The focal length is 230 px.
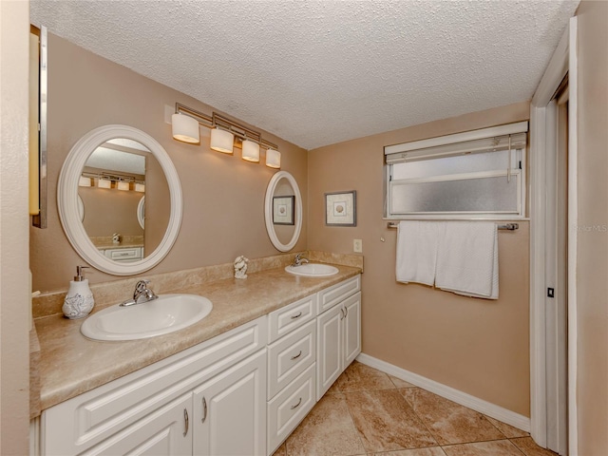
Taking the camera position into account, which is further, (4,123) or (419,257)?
(419,257)

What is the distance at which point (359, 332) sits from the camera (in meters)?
2.12

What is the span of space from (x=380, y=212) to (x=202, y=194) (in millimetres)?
1461

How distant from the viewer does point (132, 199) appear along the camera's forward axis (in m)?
1.31

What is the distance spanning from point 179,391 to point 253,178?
1489 mm

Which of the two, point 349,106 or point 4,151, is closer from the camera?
point 4,151

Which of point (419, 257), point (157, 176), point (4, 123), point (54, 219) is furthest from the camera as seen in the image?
point (419, 257)

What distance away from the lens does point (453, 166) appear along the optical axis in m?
1.79

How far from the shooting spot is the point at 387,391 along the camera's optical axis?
1798 mm

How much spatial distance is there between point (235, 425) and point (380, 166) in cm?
202

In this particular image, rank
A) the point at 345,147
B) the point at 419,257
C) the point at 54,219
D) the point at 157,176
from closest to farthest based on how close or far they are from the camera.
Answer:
the point at 54,219
the point at 157,176
the point at 419,257
the point at 345,147

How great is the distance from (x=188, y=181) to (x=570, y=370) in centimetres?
202

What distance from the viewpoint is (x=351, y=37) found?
0.98m

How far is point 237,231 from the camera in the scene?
1.81m

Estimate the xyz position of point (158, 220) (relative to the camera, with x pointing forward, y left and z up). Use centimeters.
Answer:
(137, 87, 4)

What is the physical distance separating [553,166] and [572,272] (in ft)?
2.82

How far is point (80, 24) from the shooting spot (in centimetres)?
95

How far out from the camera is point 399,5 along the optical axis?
2.77 feet

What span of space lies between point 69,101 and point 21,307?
104 centimetres

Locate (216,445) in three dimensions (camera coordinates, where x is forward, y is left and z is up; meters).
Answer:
(0.95, 0.36, -0.90)

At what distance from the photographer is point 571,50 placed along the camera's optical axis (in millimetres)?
824

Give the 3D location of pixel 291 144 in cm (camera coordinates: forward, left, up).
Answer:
(232, 13, 84)
